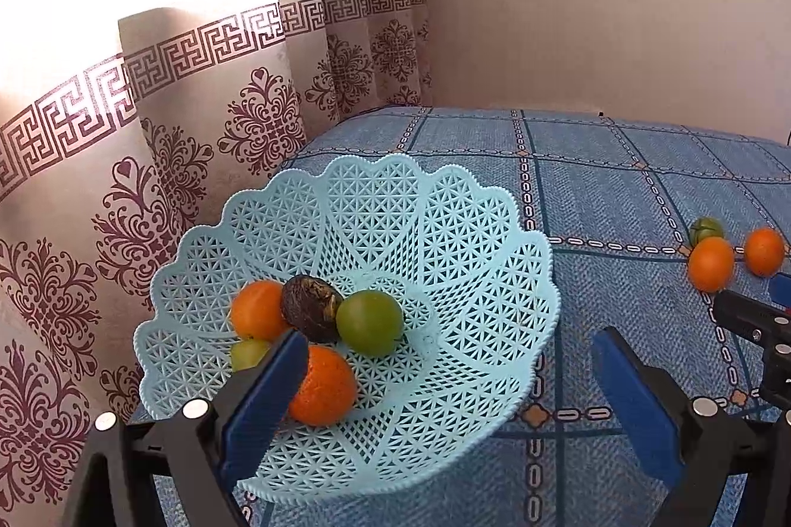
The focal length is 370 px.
Q: is the green tomato at (369,323) over 0.6 inches wide
Format: JSON
A: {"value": true}
Q: How far is the orange fruit at (327,395) from where the picture was taken? I need it in inches. Format: JSON
A: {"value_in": 5.6}
Q: The green tomato at (369,323) from the orange fruit at (327,395), distance? I need it in inches. Format: JSON
A: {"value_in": 1.6}
